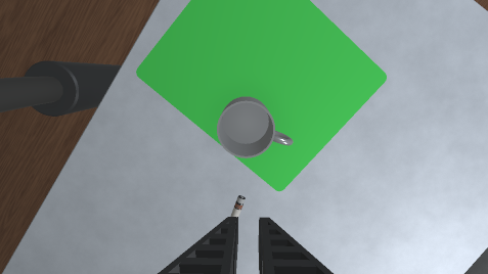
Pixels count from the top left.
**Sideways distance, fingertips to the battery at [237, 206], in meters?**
Left by 0.023 meters

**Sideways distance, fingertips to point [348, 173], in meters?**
Right by 0.177 meters

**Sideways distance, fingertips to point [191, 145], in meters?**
Left by 0.104 meters

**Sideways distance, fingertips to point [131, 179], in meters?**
Left by 0.214 meters

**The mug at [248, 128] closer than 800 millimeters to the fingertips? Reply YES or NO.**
YES

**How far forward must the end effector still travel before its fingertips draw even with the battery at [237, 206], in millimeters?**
311 millimeters

